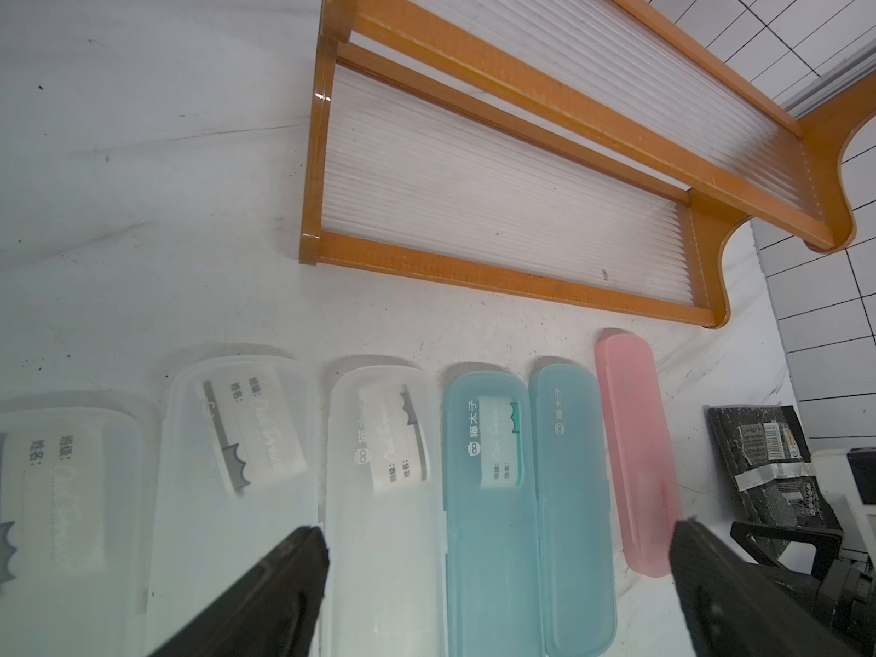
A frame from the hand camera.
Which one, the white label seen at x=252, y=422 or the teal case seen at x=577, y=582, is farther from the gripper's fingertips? teal case
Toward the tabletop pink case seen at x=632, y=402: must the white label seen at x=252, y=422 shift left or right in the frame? right
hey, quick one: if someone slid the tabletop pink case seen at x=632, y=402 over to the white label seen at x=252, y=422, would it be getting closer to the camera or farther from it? closer
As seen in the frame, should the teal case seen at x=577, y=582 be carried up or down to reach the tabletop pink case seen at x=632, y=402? up
